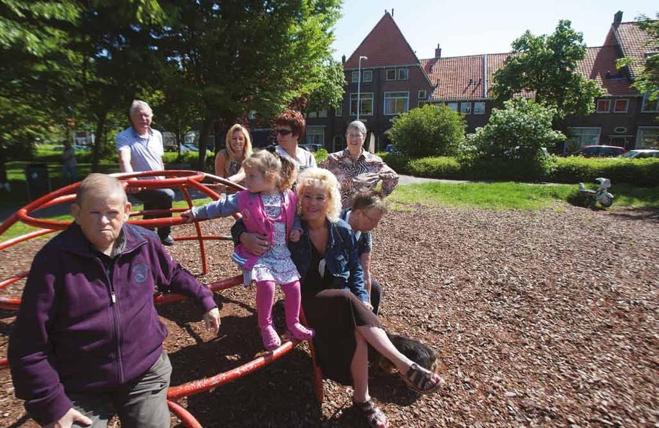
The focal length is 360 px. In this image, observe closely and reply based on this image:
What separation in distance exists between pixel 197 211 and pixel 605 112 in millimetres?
40242

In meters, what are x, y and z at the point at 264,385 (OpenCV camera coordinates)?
(-0.45, 1.18, 2.51)

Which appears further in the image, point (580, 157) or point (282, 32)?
point (580, 157)

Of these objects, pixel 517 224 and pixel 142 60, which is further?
pixel 142 60

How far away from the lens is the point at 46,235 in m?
6.09

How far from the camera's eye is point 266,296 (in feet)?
7.41

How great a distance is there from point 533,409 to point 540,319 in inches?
57.7

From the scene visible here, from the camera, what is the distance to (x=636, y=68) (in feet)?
102

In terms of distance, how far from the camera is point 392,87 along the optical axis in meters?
35.1

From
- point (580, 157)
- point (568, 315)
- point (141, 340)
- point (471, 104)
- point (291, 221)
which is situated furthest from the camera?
point (471, 104)

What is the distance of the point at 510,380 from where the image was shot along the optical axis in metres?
2.67

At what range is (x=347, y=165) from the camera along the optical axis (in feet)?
13.3

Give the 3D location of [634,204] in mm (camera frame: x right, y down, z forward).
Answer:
(9569, -283, 11438)

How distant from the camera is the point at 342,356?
2.19 m

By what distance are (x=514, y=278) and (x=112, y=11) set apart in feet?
37.0

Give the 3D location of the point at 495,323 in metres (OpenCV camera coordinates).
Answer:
(1.61, 1.06, 3.53)

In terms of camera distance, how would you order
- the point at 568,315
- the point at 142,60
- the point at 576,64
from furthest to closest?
the point at 576,64, the point at 142,60, the point at 568,315

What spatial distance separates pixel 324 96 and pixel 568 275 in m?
28.9

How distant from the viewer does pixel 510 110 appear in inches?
674

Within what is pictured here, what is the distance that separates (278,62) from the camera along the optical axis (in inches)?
499

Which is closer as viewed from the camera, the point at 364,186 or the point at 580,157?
the point at 364,186

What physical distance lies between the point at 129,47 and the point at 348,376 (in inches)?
488

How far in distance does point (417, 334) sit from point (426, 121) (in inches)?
726
